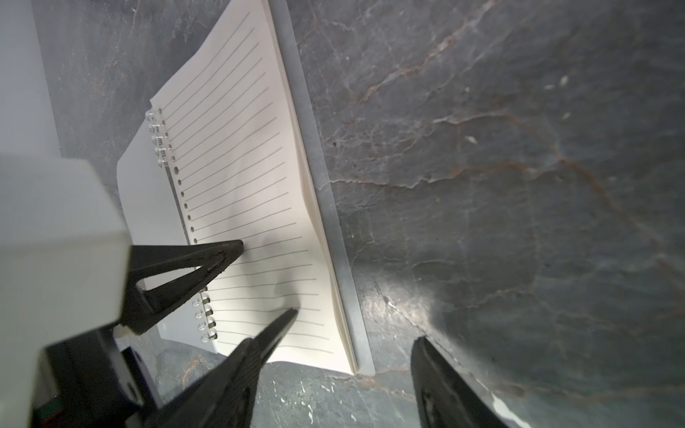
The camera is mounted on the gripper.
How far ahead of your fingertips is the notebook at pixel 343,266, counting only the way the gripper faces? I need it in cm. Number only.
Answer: 4.1
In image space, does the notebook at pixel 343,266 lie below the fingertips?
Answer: no
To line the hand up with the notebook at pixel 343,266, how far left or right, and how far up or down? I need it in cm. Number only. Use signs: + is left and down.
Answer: (-0.3, -0.6)
